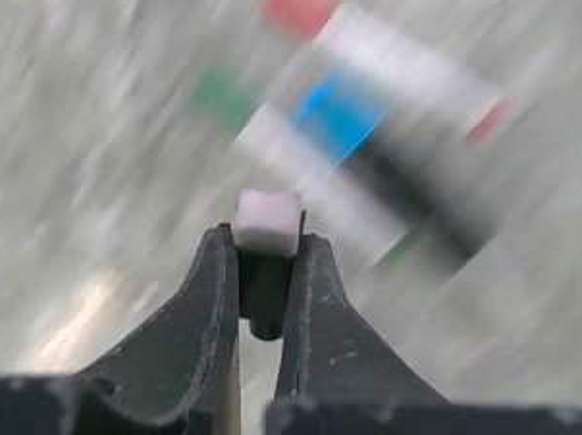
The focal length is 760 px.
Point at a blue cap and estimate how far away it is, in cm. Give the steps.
Position in the image: (340, 114)
Edge pixels: (314, 90), (363, 139)
Size in the image = sqrt((363 - 314)**2 + (139 - 90)**2) = 69 px
True size ~ 3.1 cm
Depth = focal length * true size / size in the image = 760 * 3.1 / 69 = 34.1 cm
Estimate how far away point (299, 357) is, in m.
0.087
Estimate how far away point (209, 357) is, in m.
0.087
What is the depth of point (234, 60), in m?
0.349
